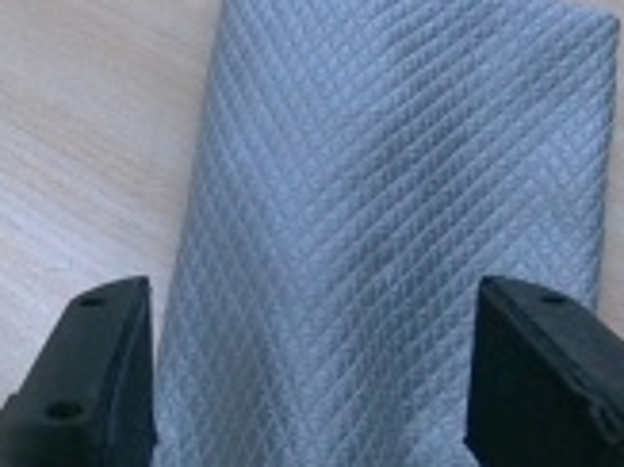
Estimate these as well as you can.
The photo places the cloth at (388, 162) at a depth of 14.0 cm.
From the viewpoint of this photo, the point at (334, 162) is 13.7 cm away.
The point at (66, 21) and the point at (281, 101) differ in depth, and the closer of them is the point at (281, 101).
